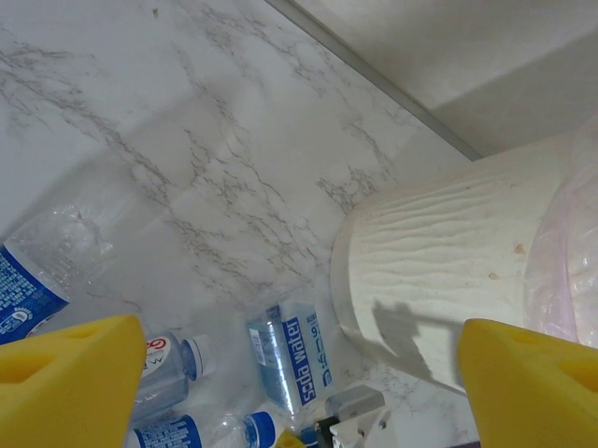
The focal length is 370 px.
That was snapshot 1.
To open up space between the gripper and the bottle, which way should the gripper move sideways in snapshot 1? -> right
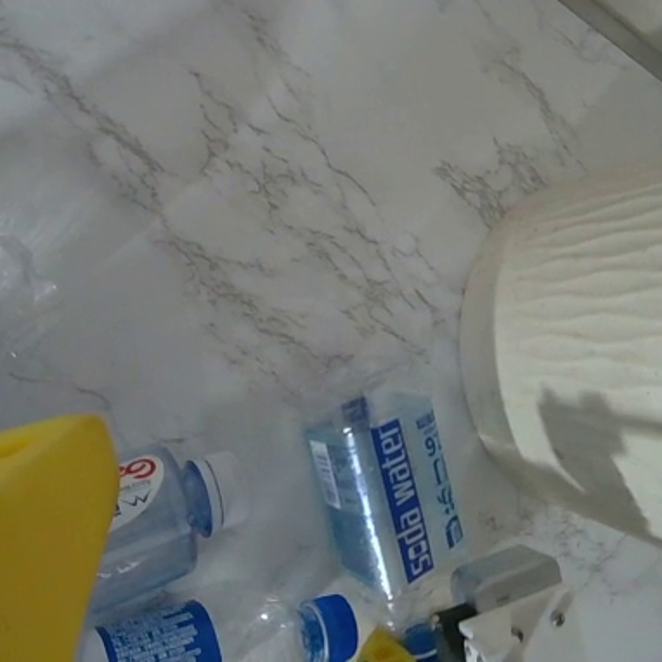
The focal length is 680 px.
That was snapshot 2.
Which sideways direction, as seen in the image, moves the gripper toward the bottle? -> left
